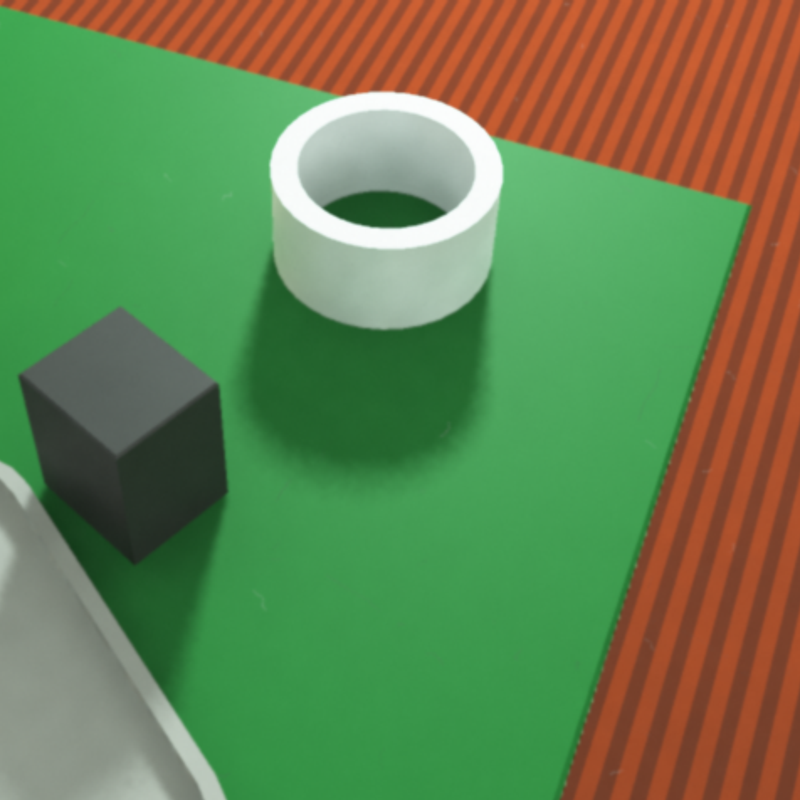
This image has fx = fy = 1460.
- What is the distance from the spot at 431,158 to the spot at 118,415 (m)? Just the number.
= 0.221
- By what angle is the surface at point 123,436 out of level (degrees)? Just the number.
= 1
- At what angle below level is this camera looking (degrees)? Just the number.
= 50
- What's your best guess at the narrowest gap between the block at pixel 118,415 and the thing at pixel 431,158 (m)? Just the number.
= 0.092
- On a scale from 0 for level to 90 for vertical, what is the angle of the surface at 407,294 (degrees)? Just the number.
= 90
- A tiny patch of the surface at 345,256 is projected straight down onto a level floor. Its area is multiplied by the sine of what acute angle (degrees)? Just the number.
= 0
